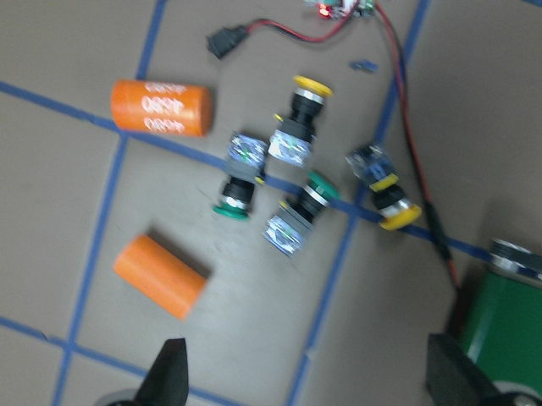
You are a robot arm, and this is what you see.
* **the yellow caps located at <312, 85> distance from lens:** 36.5 centimeters
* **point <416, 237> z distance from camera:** 38.3 centimeters
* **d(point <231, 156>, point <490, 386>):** 30.1 centimeters
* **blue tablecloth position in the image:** not in this picture
